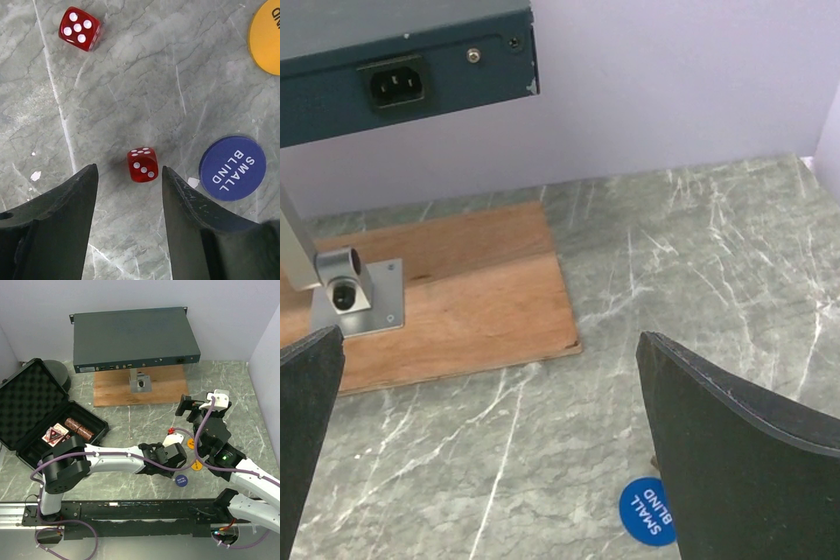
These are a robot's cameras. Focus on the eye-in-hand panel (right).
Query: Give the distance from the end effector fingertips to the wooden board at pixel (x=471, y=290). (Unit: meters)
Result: About 0.389 m from the wooden board at pixel (x=471, y=290).
